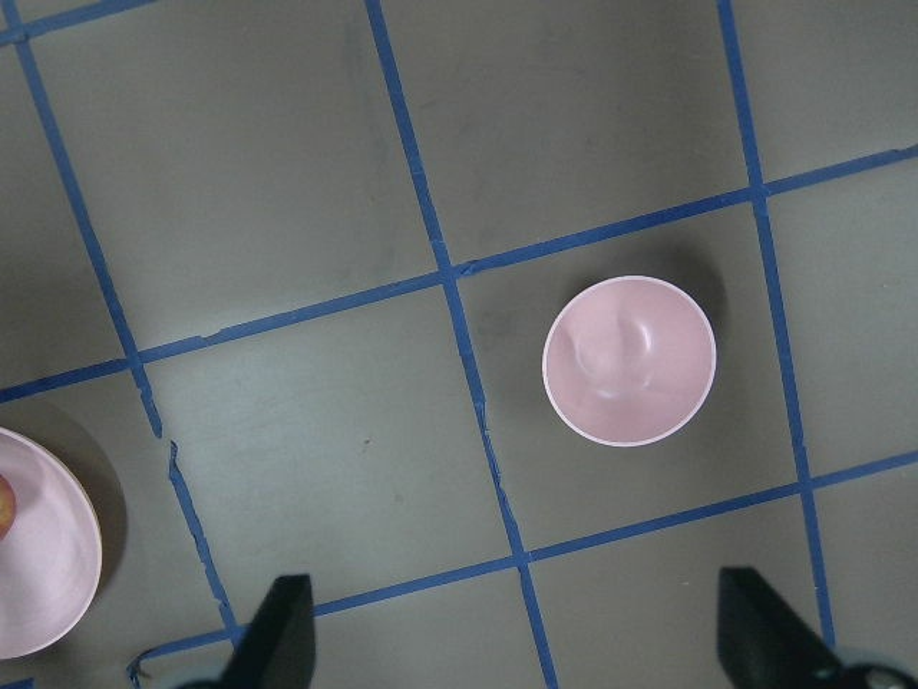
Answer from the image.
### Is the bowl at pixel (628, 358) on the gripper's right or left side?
Right.

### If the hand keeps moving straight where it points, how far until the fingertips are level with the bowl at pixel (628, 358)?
Roughly 35.3 centimetres.

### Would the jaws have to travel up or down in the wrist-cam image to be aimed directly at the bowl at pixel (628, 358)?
Up.

